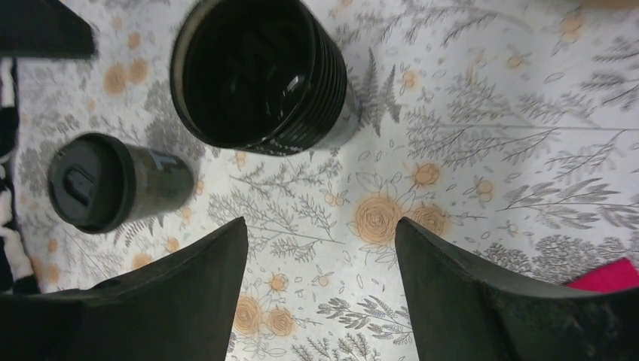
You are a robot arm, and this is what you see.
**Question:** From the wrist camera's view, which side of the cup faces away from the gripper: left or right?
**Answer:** left

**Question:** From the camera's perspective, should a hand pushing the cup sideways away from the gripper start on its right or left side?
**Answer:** right

